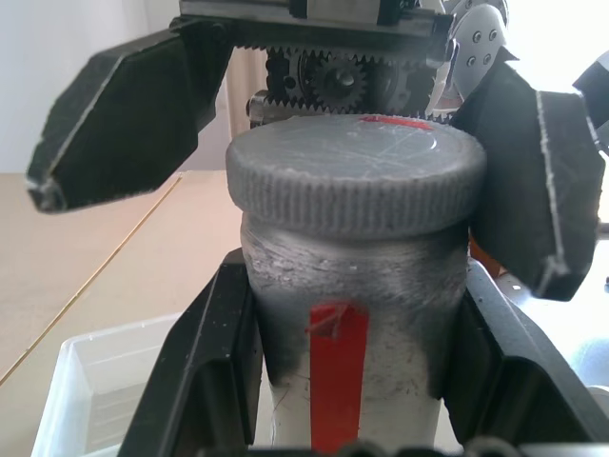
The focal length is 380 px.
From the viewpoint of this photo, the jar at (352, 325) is 0.061 m away.
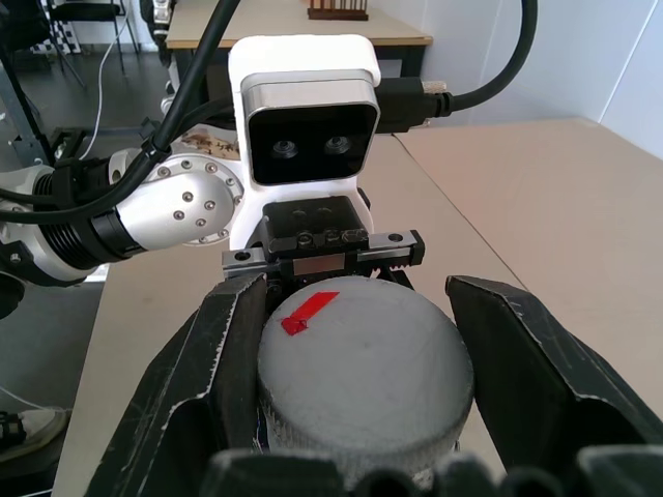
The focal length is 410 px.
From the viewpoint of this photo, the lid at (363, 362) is 0.085 m away.
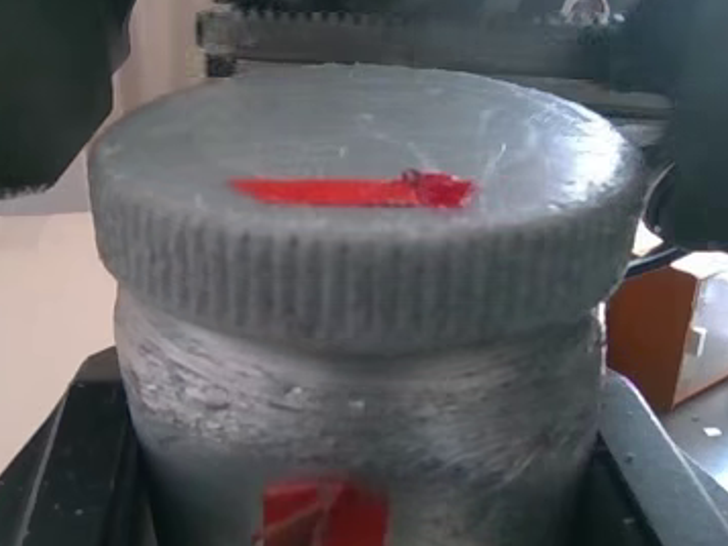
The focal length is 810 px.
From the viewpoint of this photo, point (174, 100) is 0.075 m away.
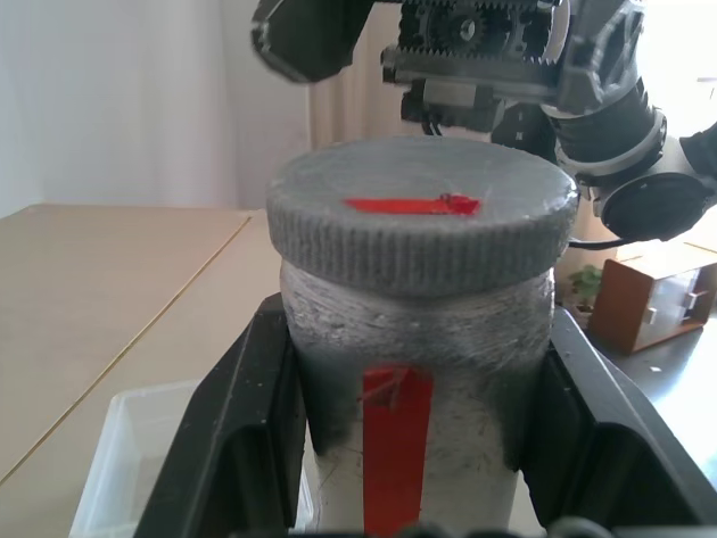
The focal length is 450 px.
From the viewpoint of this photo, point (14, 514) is 0.227 m away.
